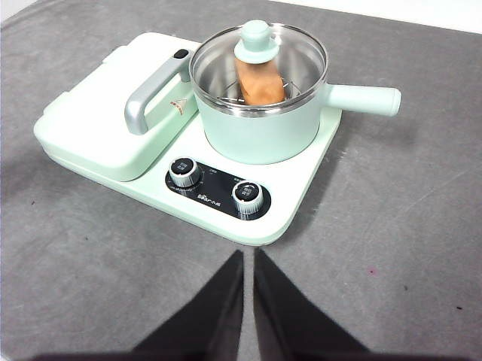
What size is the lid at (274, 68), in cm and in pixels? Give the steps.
Actual size: about 15.3 cm
Edges: (190, 68), (325, 68)
Apparent size = 325 - 190 = 135 px
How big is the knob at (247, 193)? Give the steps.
Actual size: about 3.7 cm
Edges: (247, 180), (247, 213)
Apparent size = 213 - 180 = 33 px
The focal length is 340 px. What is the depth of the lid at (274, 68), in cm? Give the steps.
Depth = focal length * actual size / apparent size = 340 * 15.3 / 135 = 38.5 cm
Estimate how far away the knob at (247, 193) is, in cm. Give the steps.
Depth = focal length * actual size / apparent size = 340 * 3.7 / 33 = 38.1 cm
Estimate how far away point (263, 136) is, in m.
0.374
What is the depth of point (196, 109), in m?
0.467
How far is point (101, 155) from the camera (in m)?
0.398
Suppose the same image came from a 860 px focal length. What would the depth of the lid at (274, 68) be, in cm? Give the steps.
Depth = focal length * actual size / apparent size = 860 * 15.3 / 135 = 97.5 cm
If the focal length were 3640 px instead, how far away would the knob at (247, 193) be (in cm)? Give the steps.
Depth = focal length * actual size / apparent size = 3640 * 3.7 / 33 = 408.1 cm
